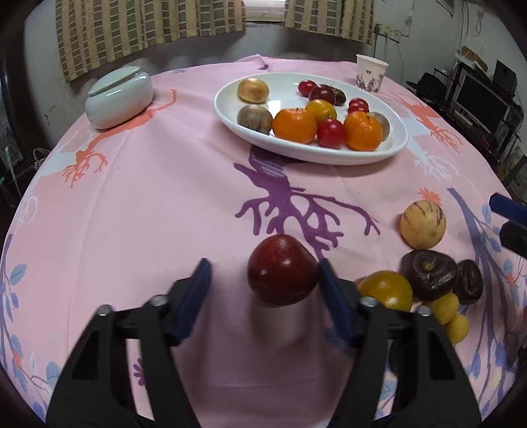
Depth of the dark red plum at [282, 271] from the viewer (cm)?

9.6 cm

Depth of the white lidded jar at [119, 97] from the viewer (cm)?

22.4 cm

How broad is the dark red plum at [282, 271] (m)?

0.037 m

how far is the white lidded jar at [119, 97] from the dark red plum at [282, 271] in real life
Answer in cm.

34.1 cm

